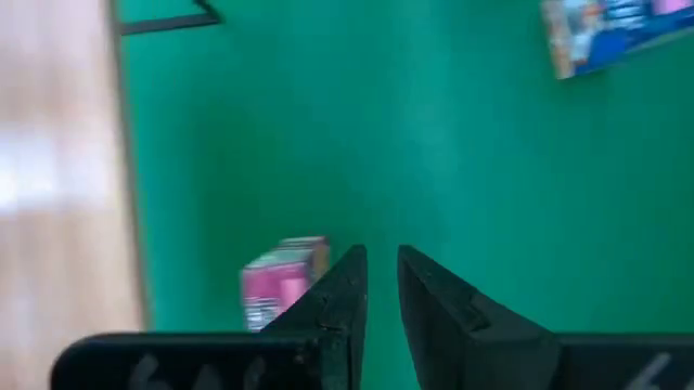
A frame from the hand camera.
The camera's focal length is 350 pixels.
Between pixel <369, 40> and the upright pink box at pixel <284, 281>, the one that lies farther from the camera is pixel <369, 40>.
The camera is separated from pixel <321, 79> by 341 millimeters.
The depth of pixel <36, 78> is 211 millimeters.
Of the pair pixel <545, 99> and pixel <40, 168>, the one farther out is pixel <545, 99>.
